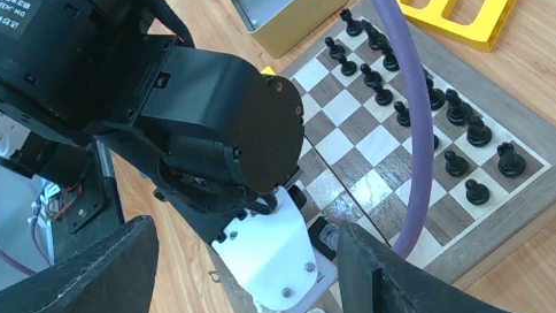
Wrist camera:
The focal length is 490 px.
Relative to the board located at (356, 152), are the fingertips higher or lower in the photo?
Lower.
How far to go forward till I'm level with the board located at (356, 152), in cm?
20.7 cm.
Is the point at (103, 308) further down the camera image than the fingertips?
Yes.
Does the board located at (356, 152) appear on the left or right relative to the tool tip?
Right.
